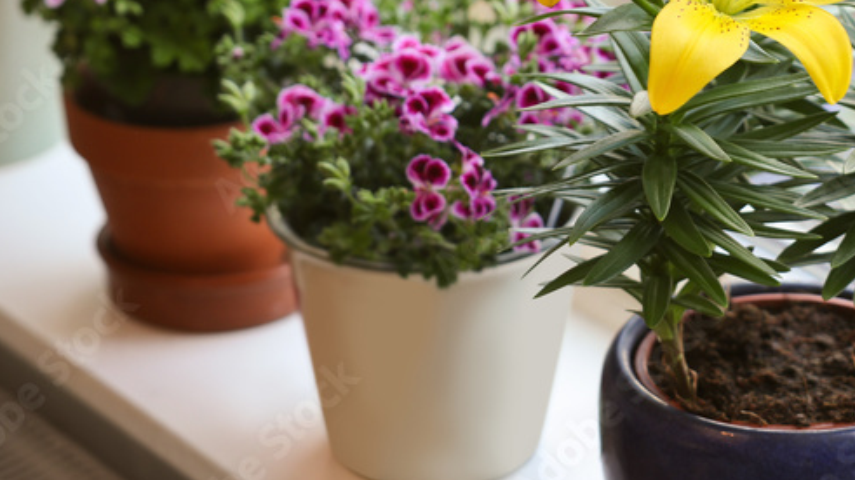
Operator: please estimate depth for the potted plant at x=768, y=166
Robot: 86.3 cm.
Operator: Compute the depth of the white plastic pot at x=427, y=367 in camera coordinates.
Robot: 104.9 cm.
